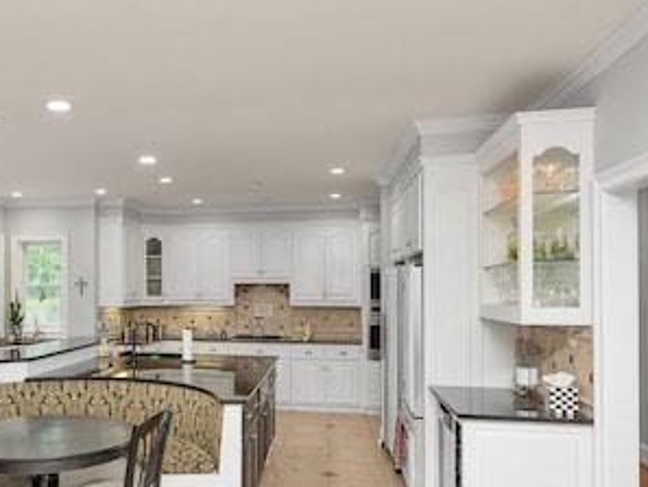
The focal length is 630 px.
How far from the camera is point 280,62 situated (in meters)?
3.28

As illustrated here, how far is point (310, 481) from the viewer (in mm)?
5009

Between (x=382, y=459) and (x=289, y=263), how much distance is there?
3.19 m

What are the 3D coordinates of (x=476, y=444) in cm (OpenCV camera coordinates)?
(75, 104, 339)

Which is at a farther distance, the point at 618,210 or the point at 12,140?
the point at 12,140

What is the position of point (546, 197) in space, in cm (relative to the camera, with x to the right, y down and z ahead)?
(111, -22, 371)

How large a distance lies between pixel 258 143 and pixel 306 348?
3740 mm

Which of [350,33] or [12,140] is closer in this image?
[350,33]

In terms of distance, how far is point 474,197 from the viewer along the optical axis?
4.48 metres

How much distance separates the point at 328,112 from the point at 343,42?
114 cm

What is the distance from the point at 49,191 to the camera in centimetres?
652

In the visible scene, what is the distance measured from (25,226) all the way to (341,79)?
5083 millimetres

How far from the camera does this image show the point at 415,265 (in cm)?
463

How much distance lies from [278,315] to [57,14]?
645 centimetres

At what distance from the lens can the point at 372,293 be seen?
7.96 meters

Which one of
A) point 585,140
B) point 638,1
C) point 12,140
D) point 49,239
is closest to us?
point 638,1

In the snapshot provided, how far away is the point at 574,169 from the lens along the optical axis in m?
3.60

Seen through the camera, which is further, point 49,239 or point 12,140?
point 49,239

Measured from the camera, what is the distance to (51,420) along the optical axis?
11.2ft

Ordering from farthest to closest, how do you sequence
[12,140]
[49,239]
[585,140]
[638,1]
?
[49,239]
[12,140]
[585,140]
[638,1]

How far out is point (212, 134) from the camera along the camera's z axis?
4592mm

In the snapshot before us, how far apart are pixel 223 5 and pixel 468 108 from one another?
2.11 m

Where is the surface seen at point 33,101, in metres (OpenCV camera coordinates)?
(-1.73, -0.85, 3.57)
